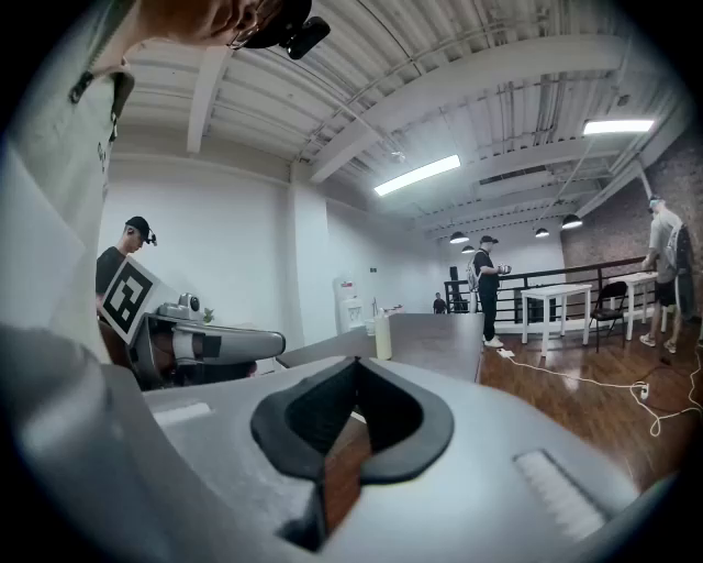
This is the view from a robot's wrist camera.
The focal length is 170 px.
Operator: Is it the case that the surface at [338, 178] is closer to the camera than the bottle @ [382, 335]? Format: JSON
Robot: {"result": false}
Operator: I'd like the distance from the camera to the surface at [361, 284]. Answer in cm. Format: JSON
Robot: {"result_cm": 306.8}
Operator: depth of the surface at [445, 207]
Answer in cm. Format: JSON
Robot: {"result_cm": 398.0}
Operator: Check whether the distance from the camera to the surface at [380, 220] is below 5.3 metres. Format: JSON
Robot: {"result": true}
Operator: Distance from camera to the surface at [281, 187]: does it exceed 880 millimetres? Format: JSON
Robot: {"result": true}
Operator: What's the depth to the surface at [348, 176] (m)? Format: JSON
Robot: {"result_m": 2.598}
